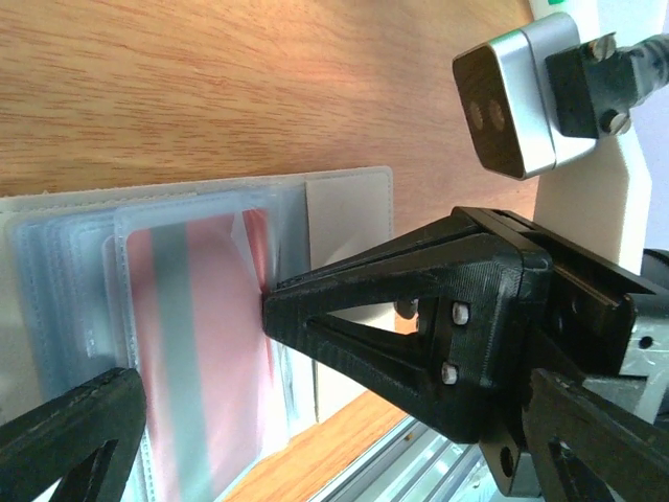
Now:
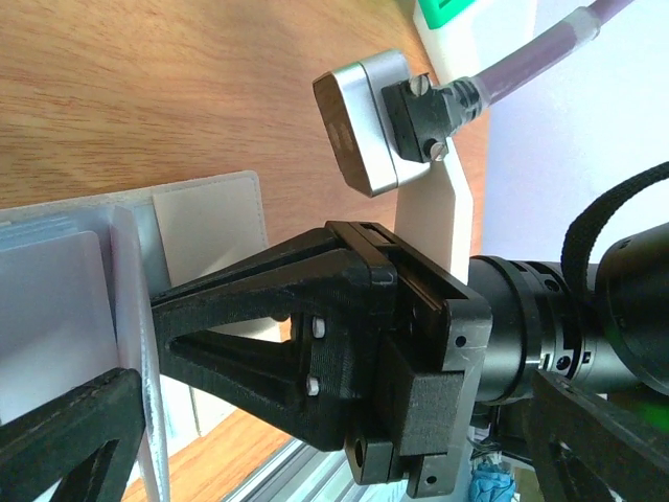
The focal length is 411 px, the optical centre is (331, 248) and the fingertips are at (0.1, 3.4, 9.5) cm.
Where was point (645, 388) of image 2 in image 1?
out of view
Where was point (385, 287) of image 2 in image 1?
[538, 274]
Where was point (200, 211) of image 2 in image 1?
[341, 197]
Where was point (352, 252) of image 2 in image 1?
[497, 237]
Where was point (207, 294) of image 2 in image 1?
[345, 275]
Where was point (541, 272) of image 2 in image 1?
out of view
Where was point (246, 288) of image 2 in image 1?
[385, 270]
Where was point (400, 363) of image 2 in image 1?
[560, 360]
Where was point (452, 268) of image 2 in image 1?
[620, 259]
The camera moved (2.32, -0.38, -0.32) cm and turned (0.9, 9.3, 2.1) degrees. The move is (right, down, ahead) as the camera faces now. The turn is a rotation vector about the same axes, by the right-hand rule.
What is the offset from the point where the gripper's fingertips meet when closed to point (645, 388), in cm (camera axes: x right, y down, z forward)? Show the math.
In image 1: out of view, so can't triangulate
Depth by eye ~ 15.6 cm
Right of the camera ~ 12.1 cm
Down from the camera ~ 5.4 cm
Offset = (right, down, depth) - fingertips = (12.1, 5.4, 15.6) - (0.1, 3.4, 9.5) = (12.0, 2.0, 6.1) cm
Between the fingers? no
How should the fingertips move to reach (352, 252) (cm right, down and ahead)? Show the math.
In image 1: (497, 237)
Lens distortion: small
With the camera's turn undone = (497, 237) rotated by (-0.9, -9.3, -2.1) degrees = (423, 239)
Disparity in x = 423 - 352 = 71 px
Pixels from centre = 423 - 331 = 92 px
Depth = (focal length * move right - pixels from centre * move ahead) / disparity = (411 * 2.32 - 92 * (-0.32)) / 71 = (953.52 - (-29.44)) / 71 = 982.96 / 71 = 13.8 cm
Right of the camera = (x - centre x) * depth / focal length = (352 - 331) * 13.8 / 411 = 0.7 cm
Down from the camera = (y - centre y) * depth / focal length = (252 - 248) * 13.8 / 411 = 0.1 cm
Offset = (right, down, depth) - fingertips = (0.7, 0.1, 13.8) - (0.1, 3.4, 9.5) = (0.6, -3.3, 4.3) cm
Between the fingers? no
